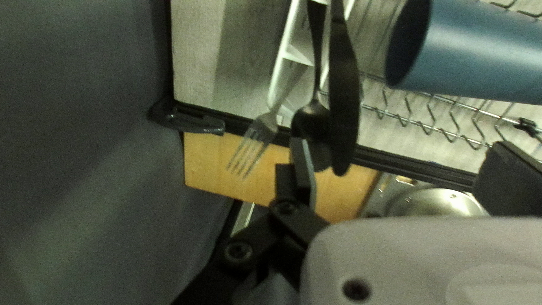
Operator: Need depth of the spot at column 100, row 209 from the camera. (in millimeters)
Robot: About 322 mm from the camera.
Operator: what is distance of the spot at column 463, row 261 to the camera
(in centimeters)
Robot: The camera is 7 cm from the spot at column 463, row 261.
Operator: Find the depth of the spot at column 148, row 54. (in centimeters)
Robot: I'd say 37 cm.
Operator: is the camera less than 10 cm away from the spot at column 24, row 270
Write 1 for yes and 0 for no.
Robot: 0
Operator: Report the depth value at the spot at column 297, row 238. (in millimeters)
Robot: 94 mm or so.
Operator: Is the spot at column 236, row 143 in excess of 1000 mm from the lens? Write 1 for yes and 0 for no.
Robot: 0
